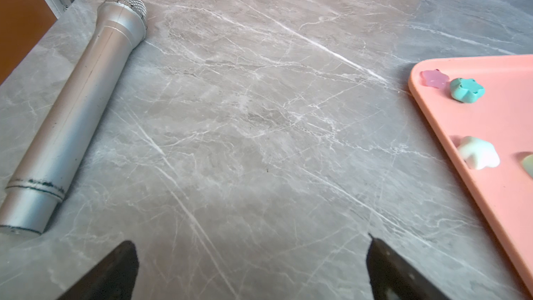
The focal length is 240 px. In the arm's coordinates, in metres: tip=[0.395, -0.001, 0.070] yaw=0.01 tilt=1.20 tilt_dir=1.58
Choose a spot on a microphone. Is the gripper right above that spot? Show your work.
Microphone: at (75, 115)
Spot straight below the gripper: (254, 279)
Gap right in the picture ≈ -0.133 m
Gap up in the picture ≈ 0.096 m
Picture right, in the arm's axes = (cos(yaw), sin(yaw)) = (cos(0.01), sin(0.01)) = (1.000, 0.010)
Picture up, in the arm's axes = (-sin(yaw), cos(yaw)) = (-0.010, 1.000)
Move = gap right × picture right + gap up × picture up = -0.133 × (1.000, 0.010) + 0.096 × (-0.010, 1.000) = (-0.134, 0.095) m
Goal = tip + move = (0.395, -0.001) + (-0.134, 0.095) = (0.261, 0.094) m
Distance to move = √((-0.134)² + 0.095²) = 0.164 m
Lined up (within 0.02 m)? 0.164 ≥ 0.02, so no
